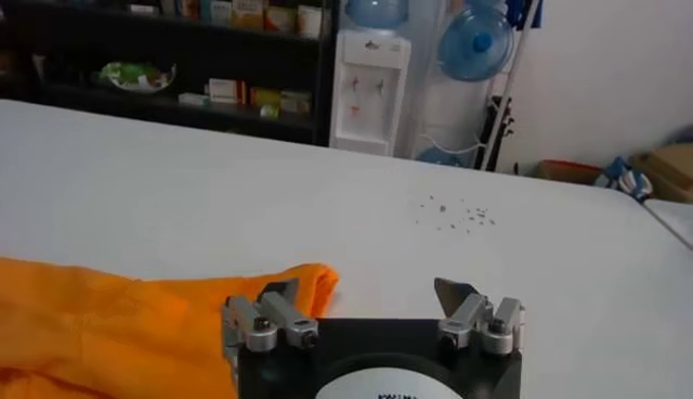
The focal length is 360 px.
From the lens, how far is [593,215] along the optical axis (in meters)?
0.539

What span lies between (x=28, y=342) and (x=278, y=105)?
1667mm

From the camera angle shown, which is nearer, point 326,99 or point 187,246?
point 187,246

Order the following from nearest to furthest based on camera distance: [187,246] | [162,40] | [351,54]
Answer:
[187,246] < [351,54] < [162,40]

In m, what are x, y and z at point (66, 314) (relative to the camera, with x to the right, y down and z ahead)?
(-0.232, 0.093, 0.287)

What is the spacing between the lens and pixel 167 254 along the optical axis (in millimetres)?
376

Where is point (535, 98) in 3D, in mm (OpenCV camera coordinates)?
(939, -522, 1792)

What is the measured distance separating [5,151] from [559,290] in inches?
30.58

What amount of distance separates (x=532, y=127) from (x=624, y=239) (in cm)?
156.0

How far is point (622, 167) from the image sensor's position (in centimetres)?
171.7

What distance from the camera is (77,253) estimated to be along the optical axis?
364 mm

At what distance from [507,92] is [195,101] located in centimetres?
146.6

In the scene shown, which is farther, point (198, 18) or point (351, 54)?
point (198, 18)

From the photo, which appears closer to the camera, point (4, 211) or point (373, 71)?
point (4, 211)

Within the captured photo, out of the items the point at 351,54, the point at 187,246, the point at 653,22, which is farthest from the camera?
the point at 653,22

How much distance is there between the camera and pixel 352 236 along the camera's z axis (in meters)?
0.434

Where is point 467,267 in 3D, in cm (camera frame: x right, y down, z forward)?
(13.4, 7.6, 40.7)

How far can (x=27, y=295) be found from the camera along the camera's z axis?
0.306 m

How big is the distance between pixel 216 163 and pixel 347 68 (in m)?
1.031

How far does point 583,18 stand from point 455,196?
1.608 metres

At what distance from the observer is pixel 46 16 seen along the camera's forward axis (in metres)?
1.842

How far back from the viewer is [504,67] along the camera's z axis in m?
1.500

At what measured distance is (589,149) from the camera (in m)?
1.892
